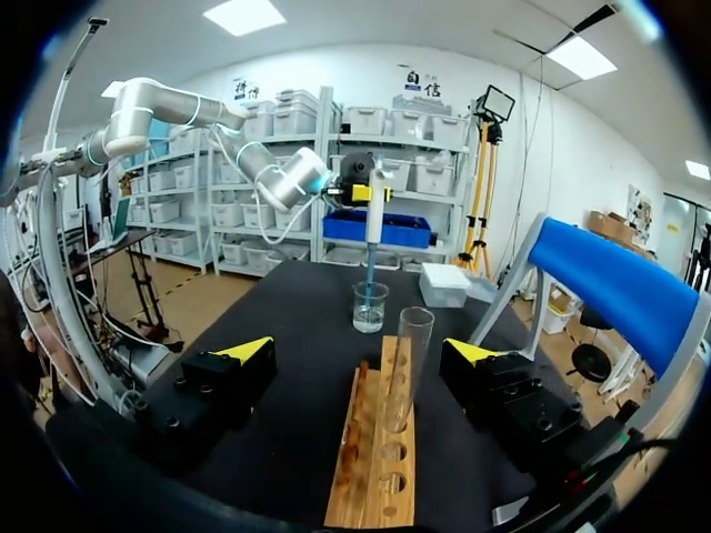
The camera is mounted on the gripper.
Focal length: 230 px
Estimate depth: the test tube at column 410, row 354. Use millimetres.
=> Somewhere near 131 mm.
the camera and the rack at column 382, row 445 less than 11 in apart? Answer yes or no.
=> Yes.
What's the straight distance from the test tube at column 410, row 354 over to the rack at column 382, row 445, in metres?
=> It's about 0.099 m.
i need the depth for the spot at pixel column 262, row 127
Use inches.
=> I'd estimate 66.0 in.
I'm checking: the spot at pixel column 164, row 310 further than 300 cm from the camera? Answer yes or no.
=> No.
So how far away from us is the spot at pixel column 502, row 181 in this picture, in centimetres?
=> Roughly 203.4 cm.
